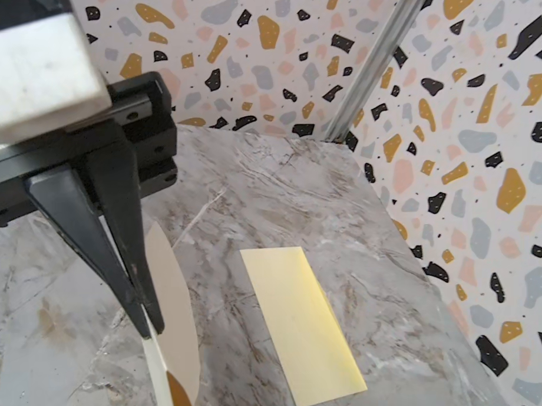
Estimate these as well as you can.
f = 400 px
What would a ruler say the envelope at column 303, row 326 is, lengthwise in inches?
8.5 in

